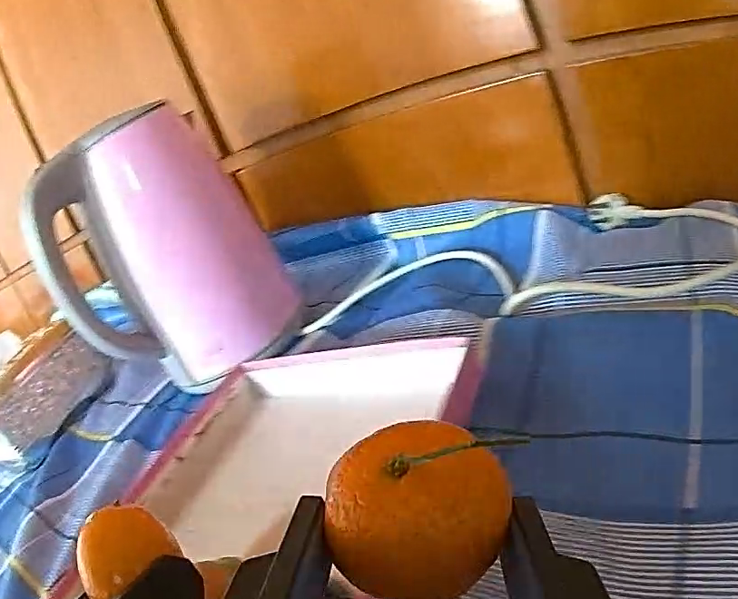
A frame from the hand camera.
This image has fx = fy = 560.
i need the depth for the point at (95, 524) around 14.5 cm
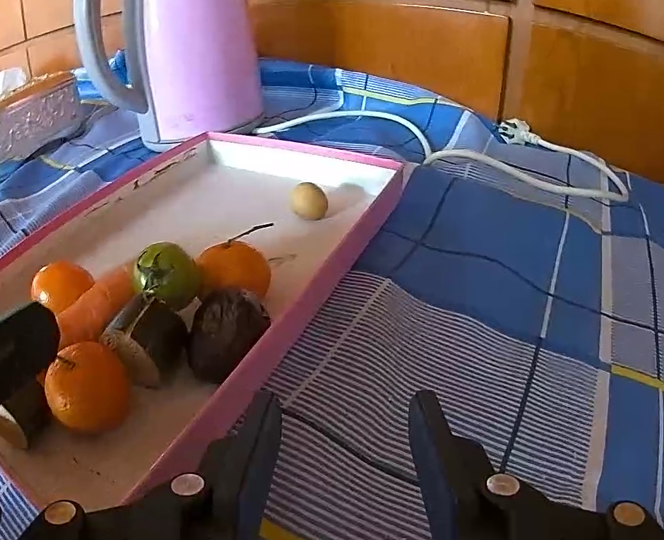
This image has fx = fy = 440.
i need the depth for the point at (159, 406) around 17.2 cm
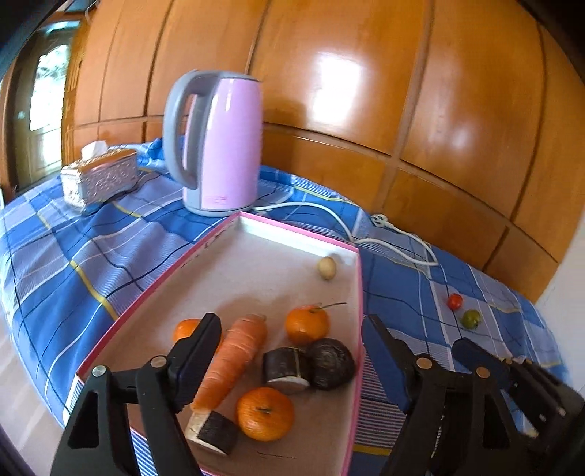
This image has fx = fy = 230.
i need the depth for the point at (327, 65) around 36.1 cm
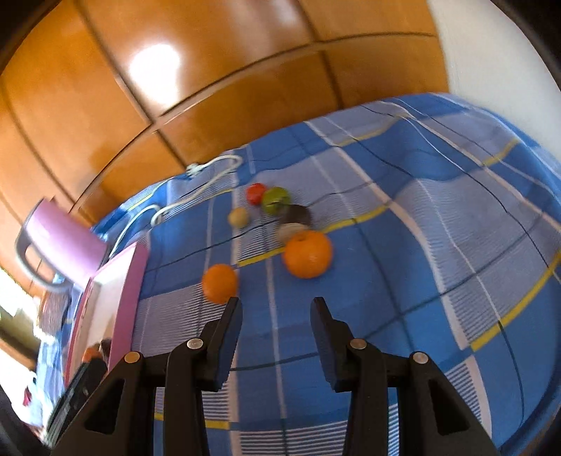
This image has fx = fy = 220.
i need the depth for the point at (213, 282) around 18.5 cm
